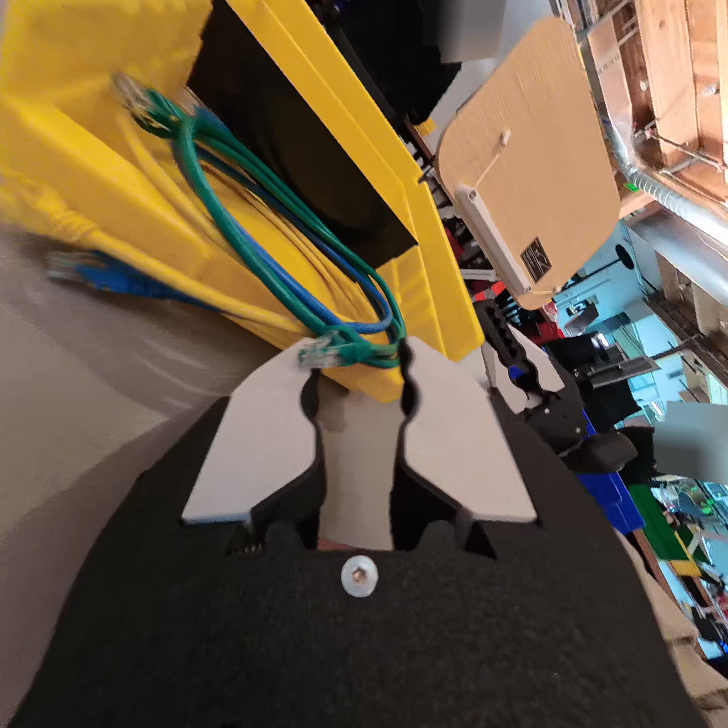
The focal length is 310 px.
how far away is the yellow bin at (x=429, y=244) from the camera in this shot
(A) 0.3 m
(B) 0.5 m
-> A
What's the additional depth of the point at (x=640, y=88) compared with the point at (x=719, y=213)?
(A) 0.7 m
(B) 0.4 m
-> A
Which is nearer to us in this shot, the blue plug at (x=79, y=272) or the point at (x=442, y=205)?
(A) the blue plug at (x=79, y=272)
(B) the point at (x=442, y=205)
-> A
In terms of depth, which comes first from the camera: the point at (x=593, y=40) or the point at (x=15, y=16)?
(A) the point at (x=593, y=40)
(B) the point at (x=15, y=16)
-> B
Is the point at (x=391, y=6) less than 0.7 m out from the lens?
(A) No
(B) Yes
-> A
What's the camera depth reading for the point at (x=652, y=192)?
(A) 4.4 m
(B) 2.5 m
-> A
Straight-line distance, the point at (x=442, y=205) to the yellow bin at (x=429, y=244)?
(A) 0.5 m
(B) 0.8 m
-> A
